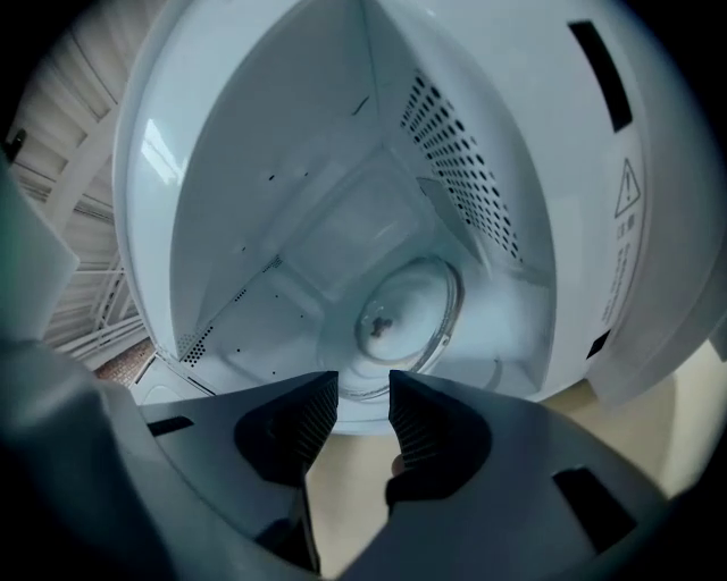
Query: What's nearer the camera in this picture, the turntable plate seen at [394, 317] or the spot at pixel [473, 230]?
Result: spot at pixel [473, 230]
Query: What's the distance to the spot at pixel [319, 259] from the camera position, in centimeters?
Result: 33.6
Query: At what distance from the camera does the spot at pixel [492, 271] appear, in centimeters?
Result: 9.9
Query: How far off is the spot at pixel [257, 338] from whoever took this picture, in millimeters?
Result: 245
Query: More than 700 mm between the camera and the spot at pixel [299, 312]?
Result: No
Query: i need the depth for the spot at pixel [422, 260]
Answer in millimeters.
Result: 272
